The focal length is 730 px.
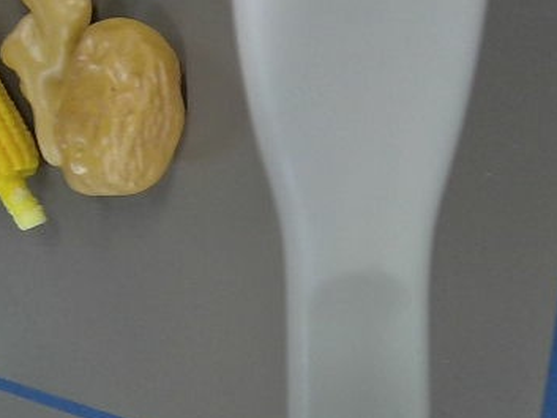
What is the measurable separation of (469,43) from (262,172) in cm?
27.6

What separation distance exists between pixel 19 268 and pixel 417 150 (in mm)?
417

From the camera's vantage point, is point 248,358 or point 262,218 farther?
point 248,358

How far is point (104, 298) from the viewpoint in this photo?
17.99 inches

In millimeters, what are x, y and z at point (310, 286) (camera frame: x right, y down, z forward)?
(5, 12, 117)

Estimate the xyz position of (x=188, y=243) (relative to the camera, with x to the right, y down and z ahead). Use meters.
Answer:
(-0.051, 0.020, 0.419)

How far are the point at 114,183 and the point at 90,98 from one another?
0.045m

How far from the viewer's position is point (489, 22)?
31.6cm

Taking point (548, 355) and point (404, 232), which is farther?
point (548, 355)

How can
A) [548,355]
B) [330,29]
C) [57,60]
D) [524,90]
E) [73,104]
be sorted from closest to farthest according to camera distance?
[330,29], [524,90], [548,355], [73,104], [57,60]

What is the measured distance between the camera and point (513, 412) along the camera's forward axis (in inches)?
14.34

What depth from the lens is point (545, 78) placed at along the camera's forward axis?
0.313 metres

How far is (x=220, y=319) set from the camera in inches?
16.71

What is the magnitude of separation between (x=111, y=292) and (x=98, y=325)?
0.027 meters

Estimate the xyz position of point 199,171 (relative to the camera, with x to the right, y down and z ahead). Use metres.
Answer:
(-0.044, -0.021, 0.403)

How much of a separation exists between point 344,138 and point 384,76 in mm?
11

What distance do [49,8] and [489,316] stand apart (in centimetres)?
27.9

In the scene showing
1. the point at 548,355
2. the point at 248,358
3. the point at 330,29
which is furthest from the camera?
the point at 248,358

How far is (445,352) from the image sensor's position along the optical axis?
37.0cm

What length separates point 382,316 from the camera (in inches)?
4.56

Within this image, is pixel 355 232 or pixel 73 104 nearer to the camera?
pixel 355 232

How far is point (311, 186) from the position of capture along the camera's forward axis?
0.114m

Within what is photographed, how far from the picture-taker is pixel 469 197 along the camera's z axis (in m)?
0.342
